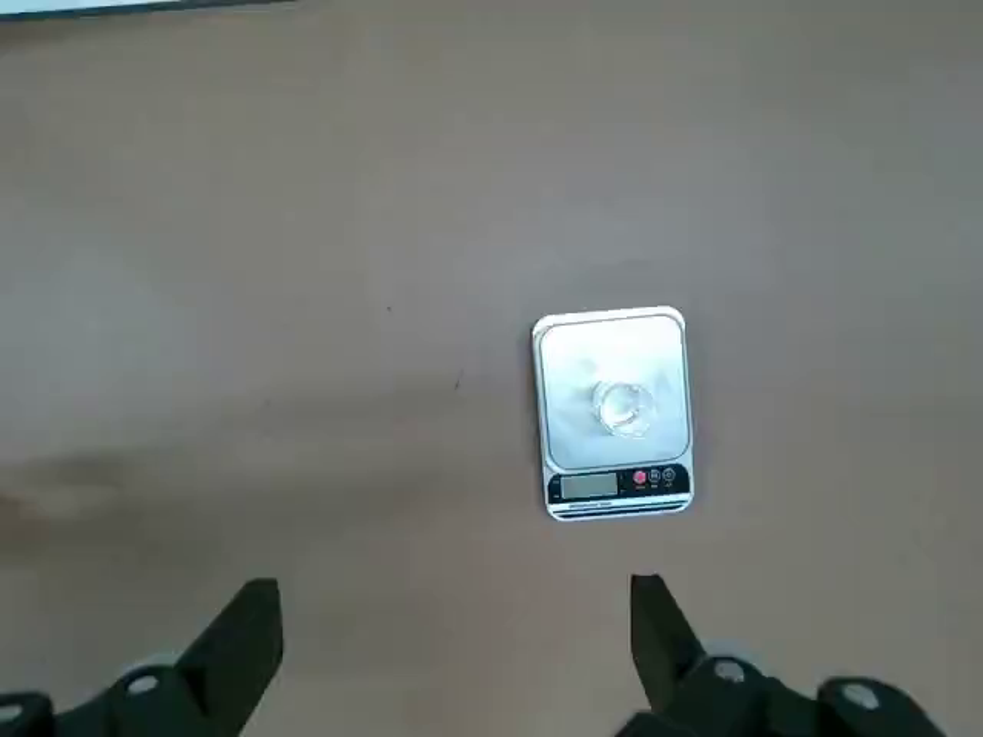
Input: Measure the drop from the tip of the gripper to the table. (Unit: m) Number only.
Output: 0.44
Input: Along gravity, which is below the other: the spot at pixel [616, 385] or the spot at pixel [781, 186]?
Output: spot at pixel [781, 186]
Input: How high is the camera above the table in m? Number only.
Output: 0.59
